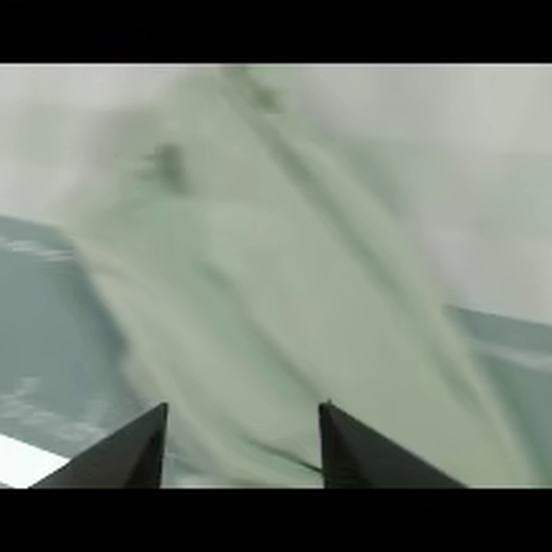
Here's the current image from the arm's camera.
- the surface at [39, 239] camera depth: 15.5 inches
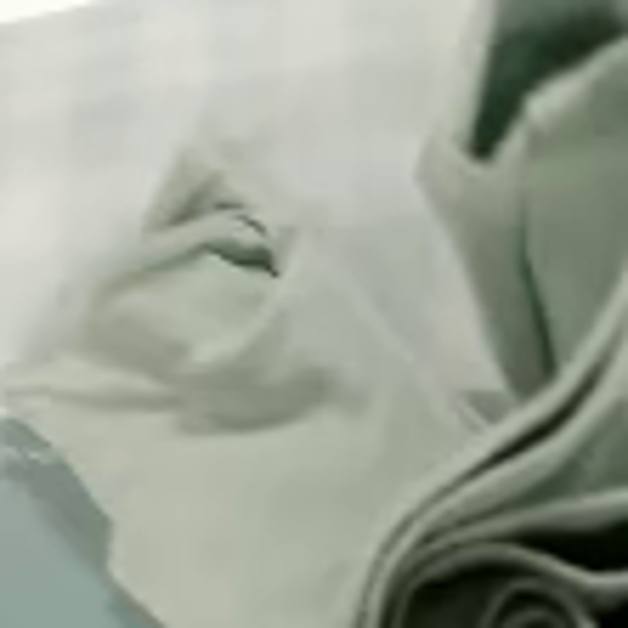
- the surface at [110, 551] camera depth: 20.7 inches
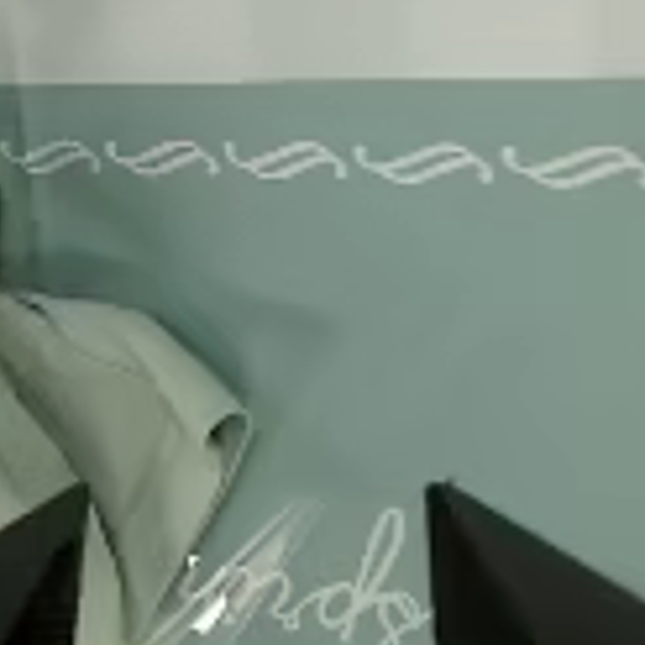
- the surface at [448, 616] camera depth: 7.3 inches
